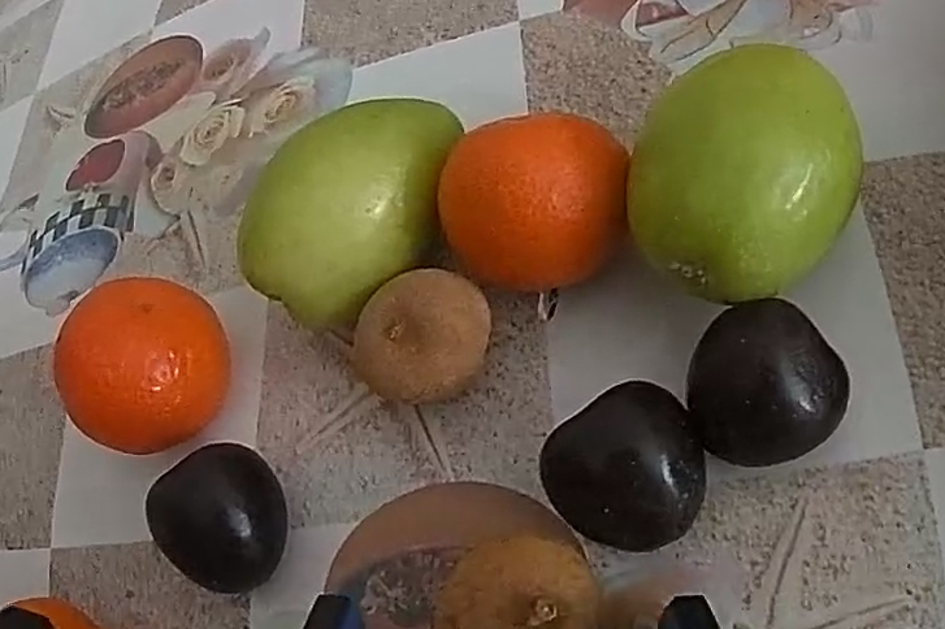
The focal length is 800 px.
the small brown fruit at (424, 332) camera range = 13.9cm
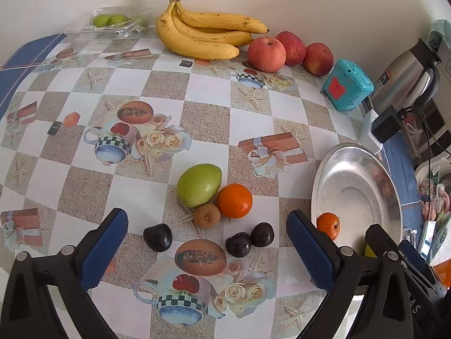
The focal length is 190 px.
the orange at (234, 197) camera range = 18.2cm
